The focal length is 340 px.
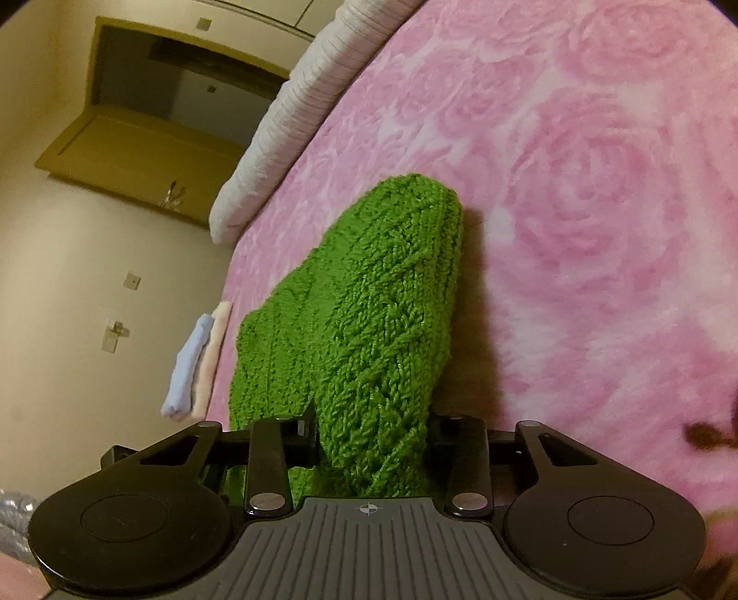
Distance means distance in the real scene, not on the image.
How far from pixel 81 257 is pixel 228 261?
97.0cm

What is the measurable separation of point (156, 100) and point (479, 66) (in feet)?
10.553

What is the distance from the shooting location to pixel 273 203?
32.94 inches

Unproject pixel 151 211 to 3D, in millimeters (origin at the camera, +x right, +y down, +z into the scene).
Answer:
(-1401, -687, 1805)

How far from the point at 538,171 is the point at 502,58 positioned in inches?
5.58

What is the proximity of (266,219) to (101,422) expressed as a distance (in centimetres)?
139.5

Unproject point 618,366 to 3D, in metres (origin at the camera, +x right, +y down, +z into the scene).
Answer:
(0.083, 0.016, 0.092)

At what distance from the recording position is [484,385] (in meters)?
0.143

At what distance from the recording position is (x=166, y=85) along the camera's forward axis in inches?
79.29

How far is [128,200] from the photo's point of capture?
1.720 metres

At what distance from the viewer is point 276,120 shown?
0.676 meters

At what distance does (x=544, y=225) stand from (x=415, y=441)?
111mm

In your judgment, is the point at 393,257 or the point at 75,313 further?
the point at 75,313

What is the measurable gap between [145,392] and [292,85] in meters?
1.593

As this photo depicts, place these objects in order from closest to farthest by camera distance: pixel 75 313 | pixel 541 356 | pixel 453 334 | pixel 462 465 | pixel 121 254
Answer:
pixel 462 465 < pixel 541 356 < pixel 453 334 < pixel 75 313 < pixel 121 254

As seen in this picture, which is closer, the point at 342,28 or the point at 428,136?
the point at 428,136

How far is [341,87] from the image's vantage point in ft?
1.900

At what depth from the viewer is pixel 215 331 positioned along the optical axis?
0.824m

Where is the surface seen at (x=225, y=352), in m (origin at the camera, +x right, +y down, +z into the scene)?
(-0.340, 0.079, 0.755)

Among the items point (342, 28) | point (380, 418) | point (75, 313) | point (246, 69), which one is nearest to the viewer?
point (380, 418)

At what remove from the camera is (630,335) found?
9.1 centimetres

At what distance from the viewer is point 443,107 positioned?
0.258 meters
